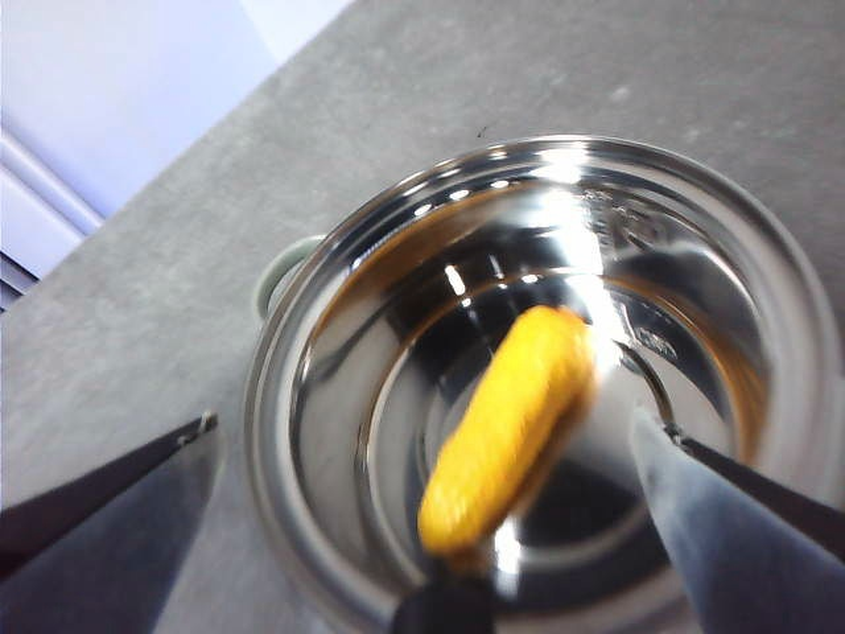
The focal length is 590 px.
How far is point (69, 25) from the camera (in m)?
1.08
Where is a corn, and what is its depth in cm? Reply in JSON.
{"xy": [541, 366], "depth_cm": 28.3}
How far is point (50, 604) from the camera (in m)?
0.08
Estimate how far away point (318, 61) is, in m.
0.71
